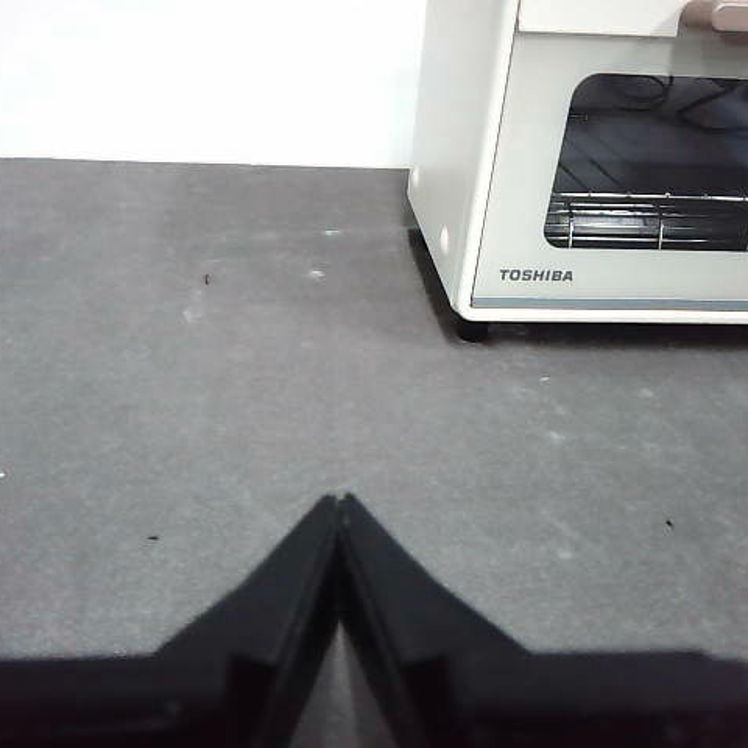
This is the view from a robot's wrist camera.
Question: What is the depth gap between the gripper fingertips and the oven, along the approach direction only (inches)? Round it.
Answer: 10 in.

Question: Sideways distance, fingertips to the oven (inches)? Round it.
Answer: Right 4 in.

